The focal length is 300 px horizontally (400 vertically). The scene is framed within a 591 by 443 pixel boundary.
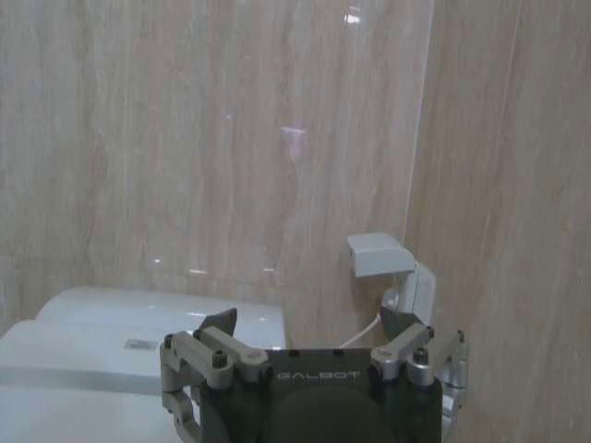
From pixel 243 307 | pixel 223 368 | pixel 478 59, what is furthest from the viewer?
pixel 243 307

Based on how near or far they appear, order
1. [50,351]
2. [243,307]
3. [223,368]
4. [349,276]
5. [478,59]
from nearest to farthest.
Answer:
[223,368] → [50,351] → [478,59] → [243,307] → [349,276]

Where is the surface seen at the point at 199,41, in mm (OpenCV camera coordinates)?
(-202, -284, 618)

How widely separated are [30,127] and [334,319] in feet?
2.359

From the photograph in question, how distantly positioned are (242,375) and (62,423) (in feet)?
1.115

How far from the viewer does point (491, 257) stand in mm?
430

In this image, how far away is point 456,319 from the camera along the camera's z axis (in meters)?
0.498

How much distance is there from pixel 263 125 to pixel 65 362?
455mm

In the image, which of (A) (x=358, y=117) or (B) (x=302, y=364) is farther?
(A) (x=358, y=117)

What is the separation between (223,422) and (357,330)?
25.01 inches

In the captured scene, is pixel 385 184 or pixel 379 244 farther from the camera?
pixel 385 184

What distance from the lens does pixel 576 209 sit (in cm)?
31.8

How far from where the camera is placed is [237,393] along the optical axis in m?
0.123

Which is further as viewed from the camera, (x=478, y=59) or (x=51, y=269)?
(x=51, y=269)

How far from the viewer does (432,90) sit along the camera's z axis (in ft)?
2.050

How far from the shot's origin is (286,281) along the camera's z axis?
69.1 centimetres

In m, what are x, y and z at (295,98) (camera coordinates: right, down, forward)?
(-0.003, -0.204, 0.644)

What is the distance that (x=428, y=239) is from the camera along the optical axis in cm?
59.9

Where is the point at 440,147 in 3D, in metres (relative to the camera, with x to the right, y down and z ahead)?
(0.279, -0.115, 0.586)

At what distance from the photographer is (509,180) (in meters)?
0.411

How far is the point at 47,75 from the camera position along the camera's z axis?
610 millimetres

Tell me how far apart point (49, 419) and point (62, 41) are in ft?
1.821

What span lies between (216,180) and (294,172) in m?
0.169
